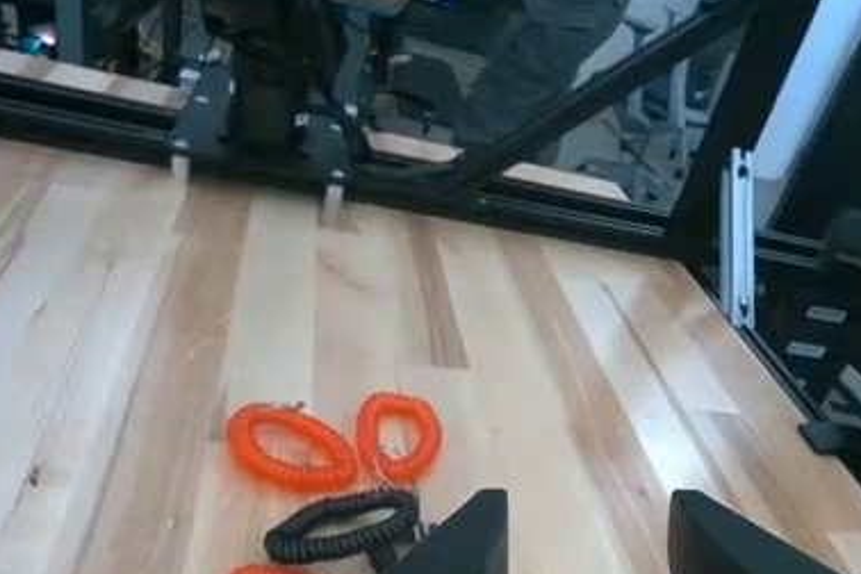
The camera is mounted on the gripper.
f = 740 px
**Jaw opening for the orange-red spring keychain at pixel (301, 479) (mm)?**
Just about 54 millimetres.

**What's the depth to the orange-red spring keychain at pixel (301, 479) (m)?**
It's 0.318 metres away.

